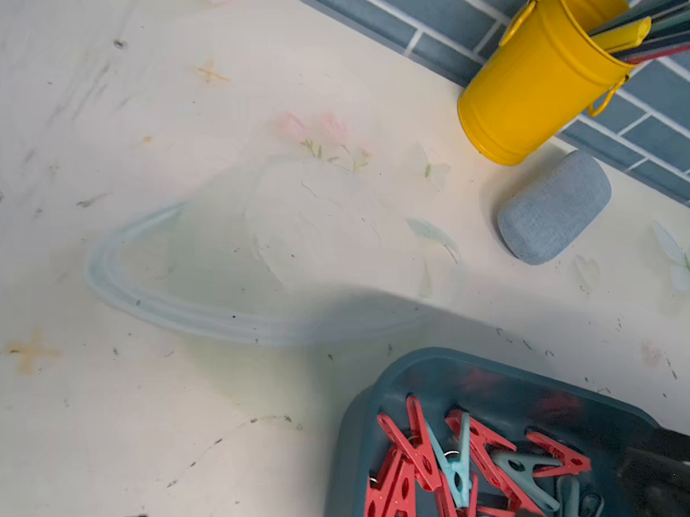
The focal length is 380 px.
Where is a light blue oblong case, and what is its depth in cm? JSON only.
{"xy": [556, 207], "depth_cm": 33.8}
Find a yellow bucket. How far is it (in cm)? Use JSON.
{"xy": [534, 86], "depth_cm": 31.3}
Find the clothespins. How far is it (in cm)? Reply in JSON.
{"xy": [423, 467], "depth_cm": 25.0}
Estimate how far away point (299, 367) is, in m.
0.25
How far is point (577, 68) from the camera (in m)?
0.29
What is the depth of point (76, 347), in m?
0.21
